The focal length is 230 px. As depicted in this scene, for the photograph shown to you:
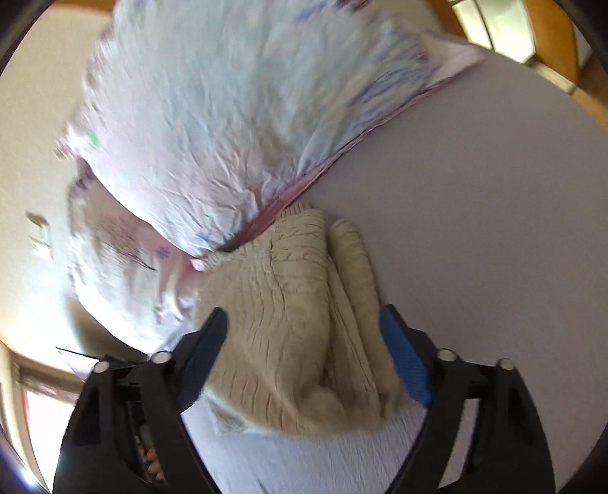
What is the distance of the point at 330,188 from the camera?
0.239 metres

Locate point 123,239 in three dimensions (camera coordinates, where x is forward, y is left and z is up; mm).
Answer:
(284, 275, 14)

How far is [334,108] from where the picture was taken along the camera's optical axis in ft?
0.571

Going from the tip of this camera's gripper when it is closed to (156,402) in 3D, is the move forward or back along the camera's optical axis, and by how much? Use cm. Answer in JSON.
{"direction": "back", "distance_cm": 8.2}

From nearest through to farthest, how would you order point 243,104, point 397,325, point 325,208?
point 397,325 < point 243,104 < point 325,208

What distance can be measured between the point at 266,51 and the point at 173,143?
107 mm

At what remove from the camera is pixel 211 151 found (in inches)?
7.02

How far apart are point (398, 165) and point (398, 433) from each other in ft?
0.744

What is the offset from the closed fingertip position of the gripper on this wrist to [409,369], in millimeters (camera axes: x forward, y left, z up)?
(-57, -39, -8)

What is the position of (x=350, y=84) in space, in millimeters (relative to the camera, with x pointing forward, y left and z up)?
(156, -40, 135)

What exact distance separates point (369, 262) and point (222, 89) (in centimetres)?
18.1

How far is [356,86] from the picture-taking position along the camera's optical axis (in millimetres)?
158

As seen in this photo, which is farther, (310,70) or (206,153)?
(206,153)

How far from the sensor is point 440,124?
165 millimetres

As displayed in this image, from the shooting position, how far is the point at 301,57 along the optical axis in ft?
0.423

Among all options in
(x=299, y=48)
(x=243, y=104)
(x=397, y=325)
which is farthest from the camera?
(x=243, y=104)

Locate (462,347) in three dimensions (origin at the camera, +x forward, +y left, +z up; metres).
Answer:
(0.122, -0.109, -0.068)

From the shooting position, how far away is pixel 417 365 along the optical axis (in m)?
0.068

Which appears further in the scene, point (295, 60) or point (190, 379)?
point (295, 60)

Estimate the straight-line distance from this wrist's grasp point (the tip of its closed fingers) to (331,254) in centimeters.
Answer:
8.5

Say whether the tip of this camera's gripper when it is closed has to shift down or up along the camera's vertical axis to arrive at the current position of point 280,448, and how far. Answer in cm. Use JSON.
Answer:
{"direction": "down", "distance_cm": 19.0}

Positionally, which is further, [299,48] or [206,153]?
[206,153]

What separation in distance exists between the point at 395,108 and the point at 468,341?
0.693 feet

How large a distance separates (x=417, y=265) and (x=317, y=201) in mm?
127

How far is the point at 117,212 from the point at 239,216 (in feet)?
0.679

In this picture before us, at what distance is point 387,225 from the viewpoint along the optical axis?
187mm

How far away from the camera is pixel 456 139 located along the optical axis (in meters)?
0.153
